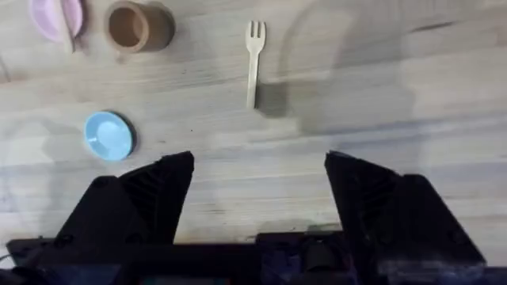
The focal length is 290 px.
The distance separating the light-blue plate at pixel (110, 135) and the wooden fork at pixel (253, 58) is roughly 255 mm.
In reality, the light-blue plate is 82 mm wide.
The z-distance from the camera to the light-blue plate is 449 mm.
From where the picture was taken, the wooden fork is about 377 mm away.
